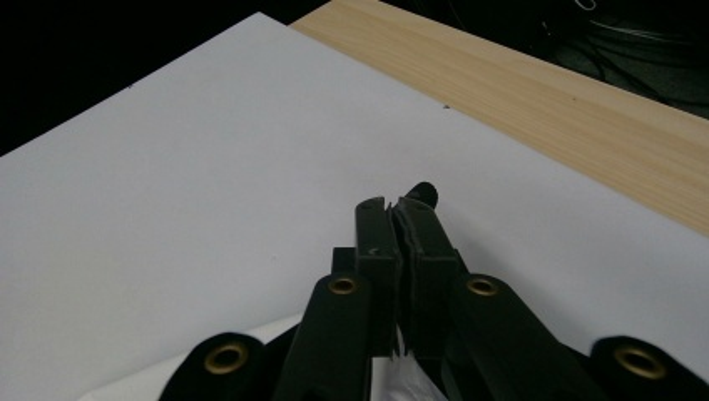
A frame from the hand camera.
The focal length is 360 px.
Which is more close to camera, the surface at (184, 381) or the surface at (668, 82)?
the surface at (184, 381)
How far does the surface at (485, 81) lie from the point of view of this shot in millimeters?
254 millimetres
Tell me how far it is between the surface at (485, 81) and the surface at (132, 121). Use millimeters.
247 millimetres
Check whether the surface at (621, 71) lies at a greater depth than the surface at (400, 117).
yep
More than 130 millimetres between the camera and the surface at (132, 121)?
yep
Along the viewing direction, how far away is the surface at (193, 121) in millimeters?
240 millimetres
